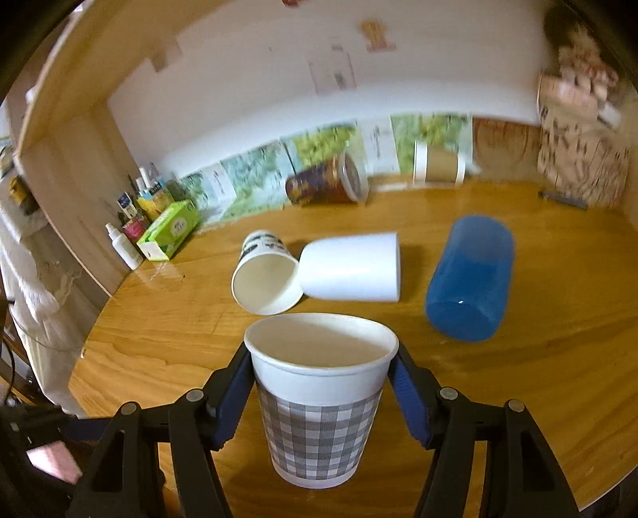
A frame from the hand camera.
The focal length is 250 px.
The spot at (x=276, y=414) vs the spot at (x=514, y=316): is the first one nearer the camera? Return a boolean.
true
How far away from the viewer does the spot at (x=357, y=310) sit in centimetres?
22.6
Less than 20 centimetres between the lens and the spot at (x=197, y=313)? Return a boolean.
false
depth of the spot at (x=387, y=438)
Use centimetres.
14.4
How far from the camera would you say the spot at (x=449, y=417) is in centimetres?
6.2
The spot at (x=365, y=483) — depth in centimetres?
12.4
